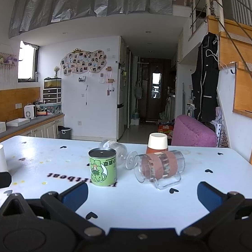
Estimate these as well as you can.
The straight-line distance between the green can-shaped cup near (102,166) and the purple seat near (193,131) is 0.772 m.
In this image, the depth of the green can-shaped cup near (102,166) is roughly 0.405 m.
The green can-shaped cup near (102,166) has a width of 0.069 m.
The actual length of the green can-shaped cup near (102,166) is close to 0.101 m.
